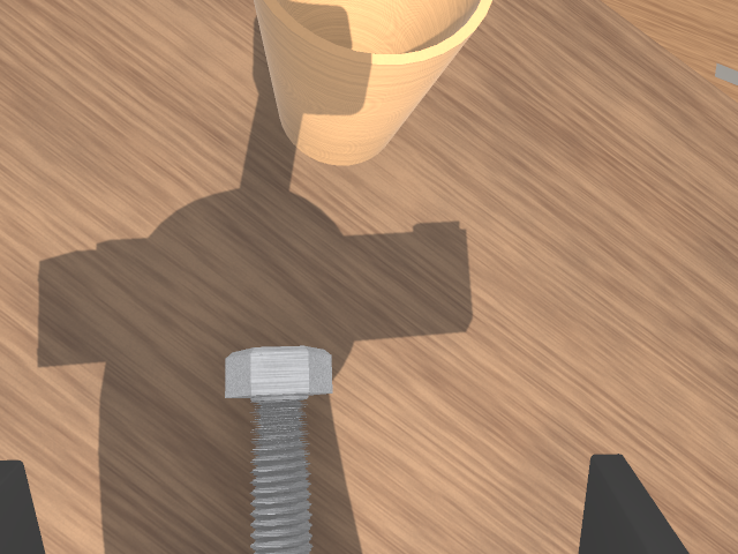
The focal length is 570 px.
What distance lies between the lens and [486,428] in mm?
219

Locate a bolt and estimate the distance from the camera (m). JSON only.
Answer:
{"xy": [279, 438], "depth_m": 0.185}

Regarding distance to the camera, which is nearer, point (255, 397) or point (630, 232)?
point (255, 397)

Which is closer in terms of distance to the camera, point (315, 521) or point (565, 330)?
point (315, 521)

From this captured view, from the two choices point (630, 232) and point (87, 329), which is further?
point (630, 232)

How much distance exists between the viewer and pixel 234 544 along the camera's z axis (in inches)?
7.71

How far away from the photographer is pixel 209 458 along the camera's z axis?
0.659ft

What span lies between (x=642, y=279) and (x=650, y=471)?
7.8cm

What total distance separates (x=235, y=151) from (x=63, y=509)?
0.141m

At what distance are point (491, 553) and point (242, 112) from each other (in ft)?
0.637

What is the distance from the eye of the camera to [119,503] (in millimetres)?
193

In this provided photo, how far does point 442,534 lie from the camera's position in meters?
0.208

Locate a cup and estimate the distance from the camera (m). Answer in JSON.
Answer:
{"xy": [351, 85], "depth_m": 0.162}

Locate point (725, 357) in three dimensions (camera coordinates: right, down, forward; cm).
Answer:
(15.1, 3.4, 24.3)

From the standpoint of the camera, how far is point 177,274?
0.701 feet

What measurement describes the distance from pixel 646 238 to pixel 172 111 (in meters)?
0.206

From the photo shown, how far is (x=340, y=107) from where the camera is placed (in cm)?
17.8

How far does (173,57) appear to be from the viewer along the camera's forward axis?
23.4 cm

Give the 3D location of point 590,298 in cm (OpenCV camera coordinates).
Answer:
(9.3, 0.9, 23.9)
